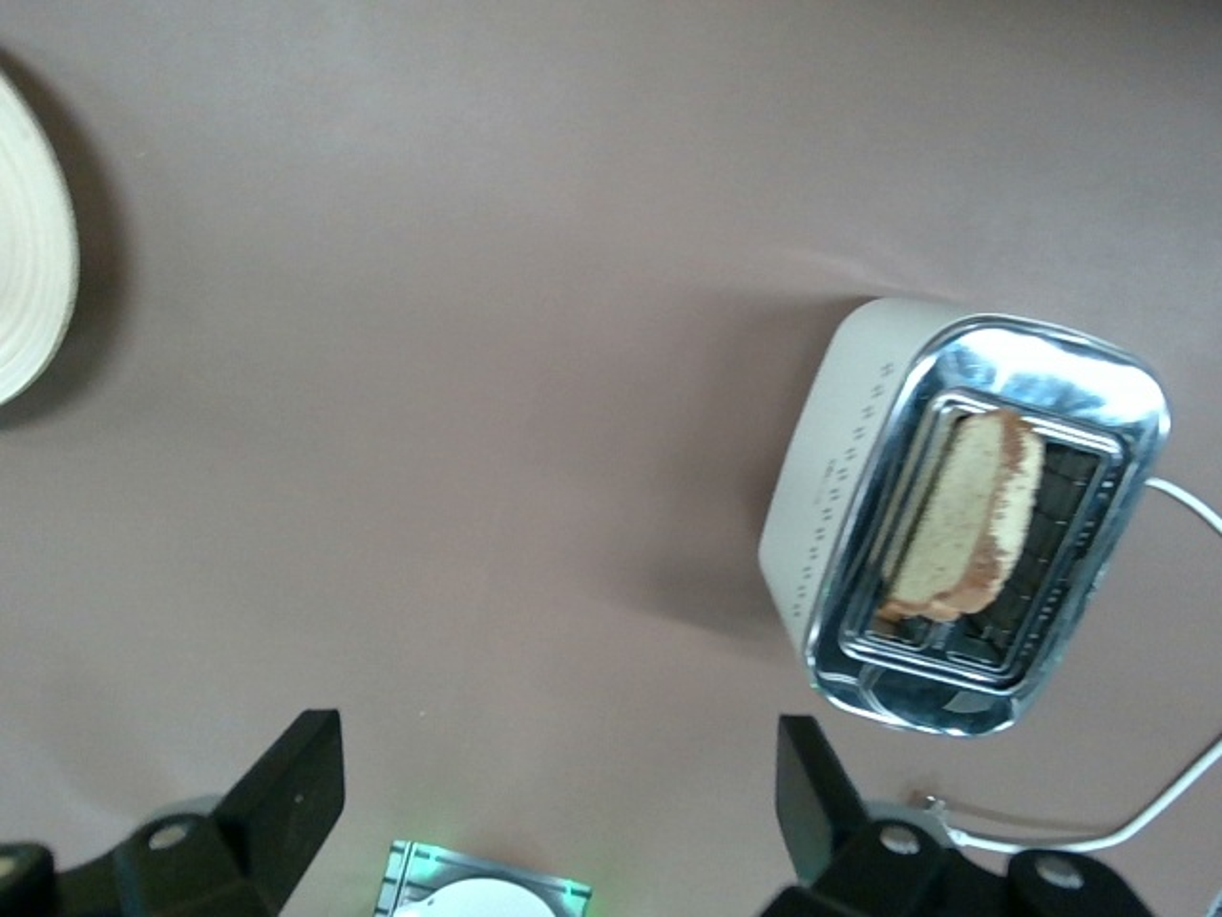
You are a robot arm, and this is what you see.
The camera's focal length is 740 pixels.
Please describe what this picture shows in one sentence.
A toaster with a slice of bread in one of its slots stands on a plain brownish-grey surface, with two dark gripper fingers at the bottom of the view and part of a round, pale object at the left edge.
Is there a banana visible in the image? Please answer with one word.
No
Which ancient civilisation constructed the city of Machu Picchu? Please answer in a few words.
The Inca civilisation
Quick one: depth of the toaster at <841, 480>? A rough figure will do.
Approximately 0.44 metres.
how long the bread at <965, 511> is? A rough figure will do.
Approximately 0.11 metres.
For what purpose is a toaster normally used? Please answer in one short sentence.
It is used to brown slices of bread with heat.
